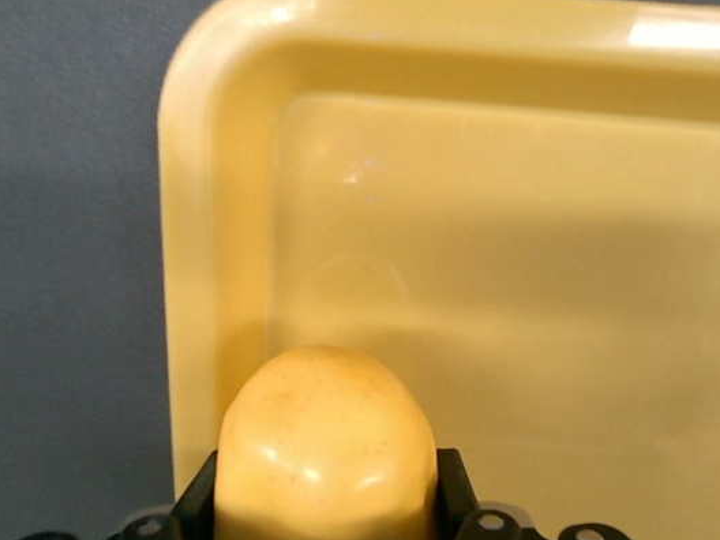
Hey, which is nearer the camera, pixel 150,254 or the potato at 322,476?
The potato at 322,476.
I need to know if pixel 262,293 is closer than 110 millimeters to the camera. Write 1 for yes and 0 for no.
0
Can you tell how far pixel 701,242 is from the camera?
16.6 centimeters.
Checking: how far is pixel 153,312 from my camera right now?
18.1 centimeters.
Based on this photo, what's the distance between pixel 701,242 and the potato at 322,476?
14.0 centimeters.
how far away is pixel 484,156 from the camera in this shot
16.3 centimeters.
